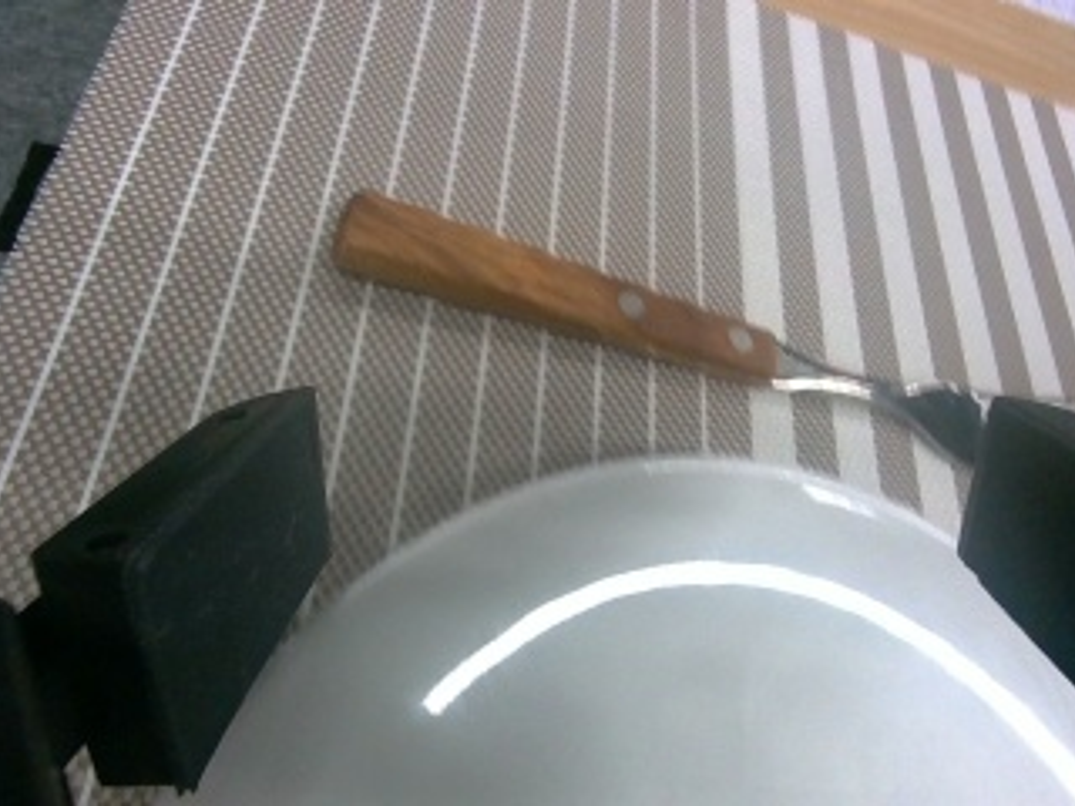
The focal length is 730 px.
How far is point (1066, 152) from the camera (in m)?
0.259
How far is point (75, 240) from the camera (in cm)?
14.1
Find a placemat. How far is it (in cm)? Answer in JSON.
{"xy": [717, 149], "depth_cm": 20.4}
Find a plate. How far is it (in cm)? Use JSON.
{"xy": [683, 629], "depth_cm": 13.6}
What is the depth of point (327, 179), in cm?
16.3
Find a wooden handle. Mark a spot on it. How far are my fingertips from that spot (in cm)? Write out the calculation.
Where the fingertips would meet: at (640, 452), depth ≈ 11.4 cm
Wooden handle: at (421, 253), depth ≈ 14.8 cm
Forward = object depth - fingertip depth = 14.8 - 11.4 = 3.4 cm
Right of the fingertips ≈ -4.1 cm
Down from the fingertips ≈ -3.8 cm
Total distance = √(forward² + right² + down²) = √(3.4² + (-4.1)² + (-3.8)²) = 6.5 cm
